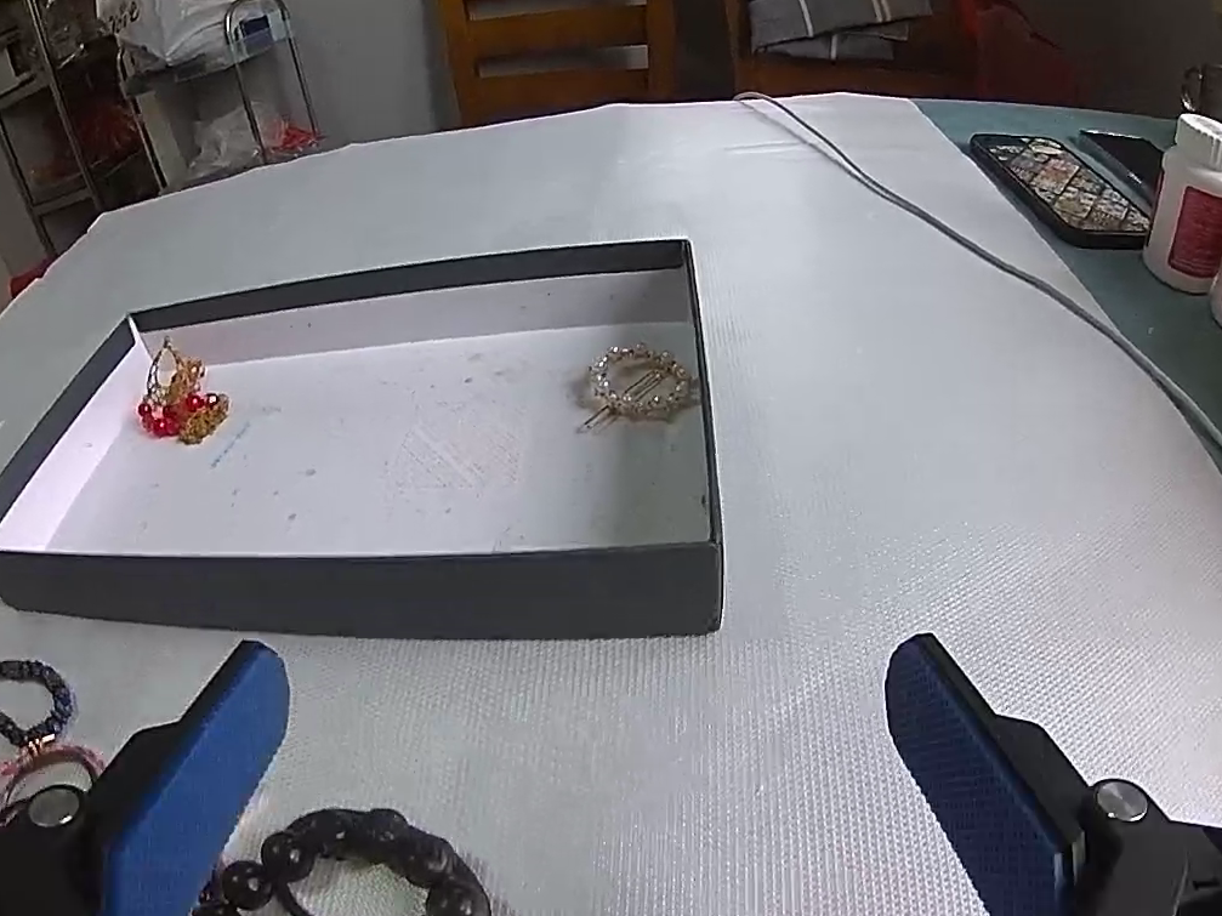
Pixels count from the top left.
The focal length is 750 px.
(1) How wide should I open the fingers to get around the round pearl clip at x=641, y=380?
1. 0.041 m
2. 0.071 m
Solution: 1.
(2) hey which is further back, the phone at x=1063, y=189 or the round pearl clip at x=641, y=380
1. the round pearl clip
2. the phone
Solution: 2.
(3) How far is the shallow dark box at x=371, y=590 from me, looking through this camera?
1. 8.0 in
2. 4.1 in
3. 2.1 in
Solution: 1.
